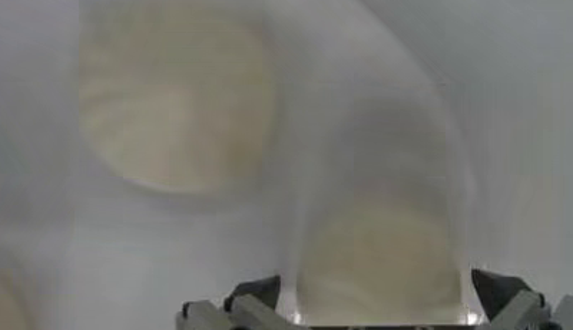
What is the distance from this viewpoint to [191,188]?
0.715ft

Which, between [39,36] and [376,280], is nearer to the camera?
[39,36]

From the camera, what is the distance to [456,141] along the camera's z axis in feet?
0.795

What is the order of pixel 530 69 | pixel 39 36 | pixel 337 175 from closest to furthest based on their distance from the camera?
1. pixel 39 36
2. pixel 337 175
3. pixel 530 69

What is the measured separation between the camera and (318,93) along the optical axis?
0.225 meters

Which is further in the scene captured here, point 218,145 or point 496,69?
point 496,69

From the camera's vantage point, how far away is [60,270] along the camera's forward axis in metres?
0.209

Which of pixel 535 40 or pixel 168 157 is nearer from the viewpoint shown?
pixel 168 157

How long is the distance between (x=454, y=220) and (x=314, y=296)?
8.4 cm

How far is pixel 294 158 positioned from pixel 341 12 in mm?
74

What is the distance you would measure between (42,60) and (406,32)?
16.5cm

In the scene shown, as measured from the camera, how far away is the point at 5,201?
204 mm

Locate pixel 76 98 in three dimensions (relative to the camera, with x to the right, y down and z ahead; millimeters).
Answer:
(-85, -27, 208)

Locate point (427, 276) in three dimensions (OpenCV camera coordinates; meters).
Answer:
(0.076, 0.060, 0.246)

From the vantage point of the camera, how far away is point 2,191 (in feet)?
0.669

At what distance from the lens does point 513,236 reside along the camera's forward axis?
25.5 cm

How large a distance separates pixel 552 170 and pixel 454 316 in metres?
0.104

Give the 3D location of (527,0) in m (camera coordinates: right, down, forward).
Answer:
(0.138, -0.095, 0.255)

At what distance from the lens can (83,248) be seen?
210 mm

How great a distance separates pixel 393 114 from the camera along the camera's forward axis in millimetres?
231

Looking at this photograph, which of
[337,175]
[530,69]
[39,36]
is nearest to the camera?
[39,36]

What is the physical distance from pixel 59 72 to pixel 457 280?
21.4cm

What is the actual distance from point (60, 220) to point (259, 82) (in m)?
0.101
